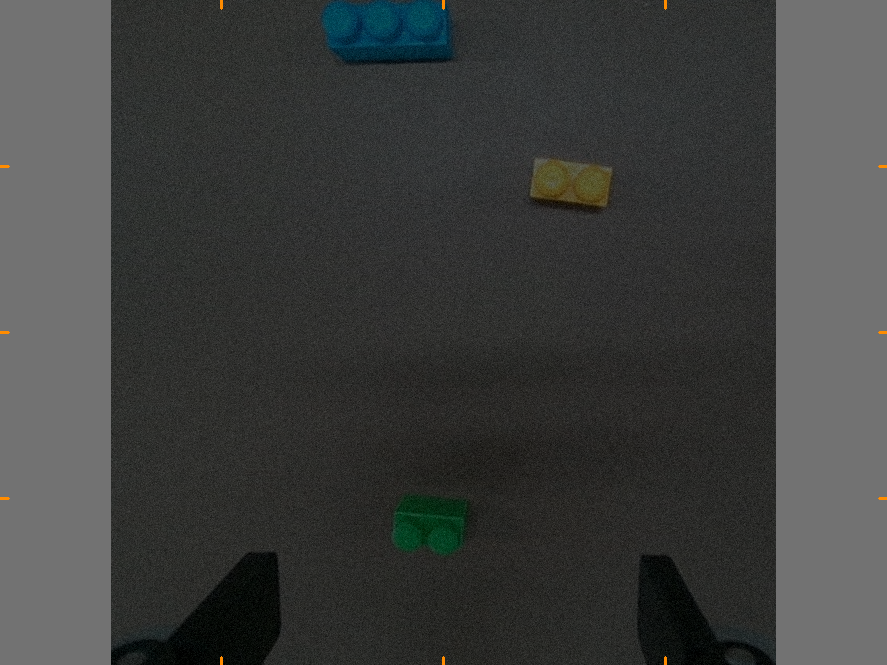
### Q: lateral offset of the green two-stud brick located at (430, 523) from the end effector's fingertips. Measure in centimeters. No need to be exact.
left: 5

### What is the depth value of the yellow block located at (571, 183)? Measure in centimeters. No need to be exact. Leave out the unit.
48

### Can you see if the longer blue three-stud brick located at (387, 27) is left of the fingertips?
yes

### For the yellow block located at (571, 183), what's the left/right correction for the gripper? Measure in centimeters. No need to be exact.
right: 7

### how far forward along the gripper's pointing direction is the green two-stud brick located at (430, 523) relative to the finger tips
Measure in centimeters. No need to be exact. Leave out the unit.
37

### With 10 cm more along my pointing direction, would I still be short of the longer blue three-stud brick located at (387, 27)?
yes

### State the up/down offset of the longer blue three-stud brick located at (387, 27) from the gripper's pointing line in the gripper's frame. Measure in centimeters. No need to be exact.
up: 27

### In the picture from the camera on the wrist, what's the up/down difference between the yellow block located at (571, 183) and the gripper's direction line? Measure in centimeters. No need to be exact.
up: 16

